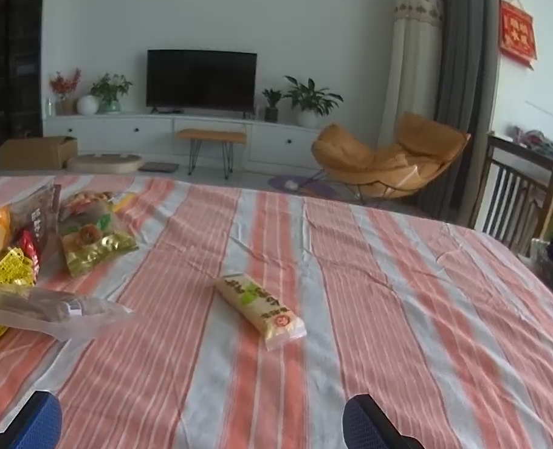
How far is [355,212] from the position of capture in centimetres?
61.6

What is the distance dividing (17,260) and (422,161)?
80.65 inches

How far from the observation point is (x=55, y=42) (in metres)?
2.501

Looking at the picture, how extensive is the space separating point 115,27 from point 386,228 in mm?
2924

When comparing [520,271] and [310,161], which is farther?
[310,161]

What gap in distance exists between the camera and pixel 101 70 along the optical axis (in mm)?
2674

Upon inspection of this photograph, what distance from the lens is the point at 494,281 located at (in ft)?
1.529

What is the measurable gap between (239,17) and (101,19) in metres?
1.102

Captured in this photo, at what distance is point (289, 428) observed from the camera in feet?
0.664

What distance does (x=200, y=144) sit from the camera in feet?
8.841

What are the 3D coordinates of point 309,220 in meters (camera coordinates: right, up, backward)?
(0.047, 0.007, -0.548)

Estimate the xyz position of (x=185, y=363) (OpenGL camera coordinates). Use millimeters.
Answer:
(-61, -95, -240)

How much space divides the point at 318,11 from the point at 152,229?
2768mm

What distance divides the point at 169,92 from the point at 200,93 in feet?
0.815

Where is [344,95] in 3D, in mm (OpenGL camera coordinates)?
(553, 1006, -2792)

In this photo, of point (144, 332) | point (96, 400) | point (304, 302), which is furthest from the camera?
point (304, 302)

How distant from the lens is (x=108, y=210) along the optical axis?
1.107ft

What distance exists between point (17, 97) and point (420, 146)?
3144 mm

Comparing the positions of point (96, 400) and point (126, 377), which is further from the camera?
point (126, 377)

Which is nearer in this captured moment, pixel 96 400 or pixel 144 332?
pixel 96 400

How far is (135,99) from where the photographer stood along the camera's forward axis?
109.26 inches

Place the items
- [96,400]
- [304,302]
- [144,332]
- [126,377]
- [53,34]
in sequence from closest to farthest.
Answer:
[96,400]
[126,377]
[144,332]
[304,302]
[53,34]

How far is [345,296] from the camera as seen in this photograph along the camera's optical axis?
361mm
